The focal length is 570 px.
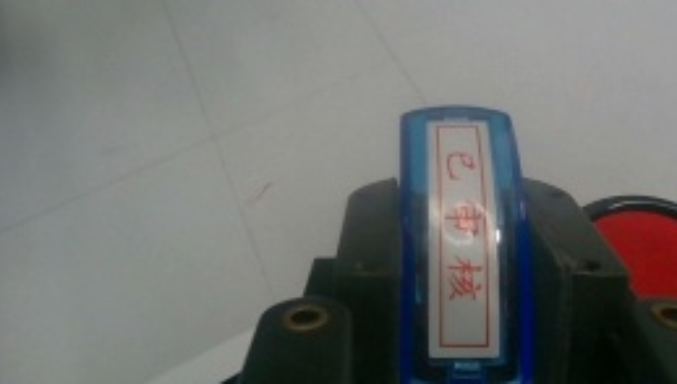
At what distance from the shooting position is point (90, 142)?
28.3cm

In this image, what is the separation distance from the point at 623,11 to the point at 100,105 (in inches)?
10.13

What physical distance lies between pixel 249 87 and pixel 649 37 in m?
0.19

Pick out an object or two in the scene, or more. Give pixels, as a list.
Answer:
- blue stamp (461, 257)

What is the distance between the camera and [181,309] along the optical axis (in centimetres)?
22.6

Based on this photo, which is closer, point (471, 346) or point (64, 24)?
point (471, 346)

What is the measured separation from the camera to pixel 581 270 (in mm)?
70

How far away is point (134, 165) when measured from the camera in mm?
269

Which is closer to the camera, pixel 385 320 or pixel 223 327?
pixel 385 320

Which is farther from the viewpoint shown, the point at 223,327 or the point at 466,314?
the point at 223,327

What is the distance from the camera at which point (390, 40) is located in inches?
10.87

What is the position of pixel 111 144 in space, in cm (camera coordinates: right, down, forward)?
(-10.5, -2.2, 27.9)

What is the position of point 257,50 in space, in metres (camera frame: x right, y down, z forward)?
(-0.040, -0.071, 0.292)

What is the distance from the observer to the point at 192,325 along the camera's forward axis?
0.726ft

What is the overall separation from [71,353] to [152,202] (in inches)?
2.65

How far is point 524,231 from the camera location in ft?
0.27

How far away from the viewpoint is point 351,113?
25.8 centimetres

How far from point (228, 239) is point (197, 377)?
2.18 inches
